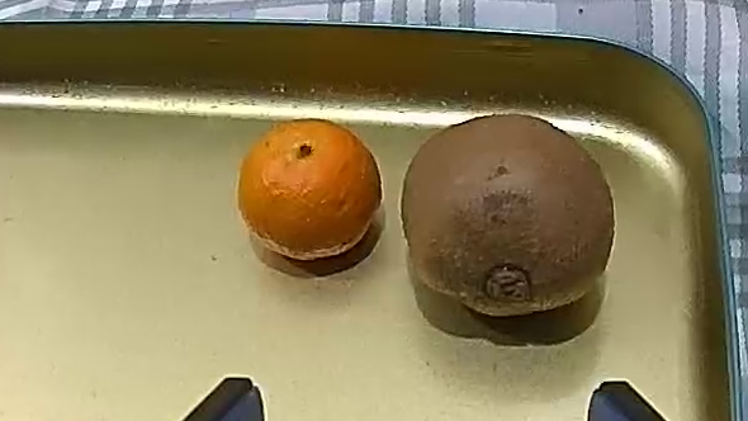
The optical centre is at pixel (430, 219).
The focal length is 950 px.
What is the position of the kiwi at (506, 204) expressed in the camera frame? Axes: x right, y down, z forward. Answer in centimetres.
(1.7, 0.8, 22.6)
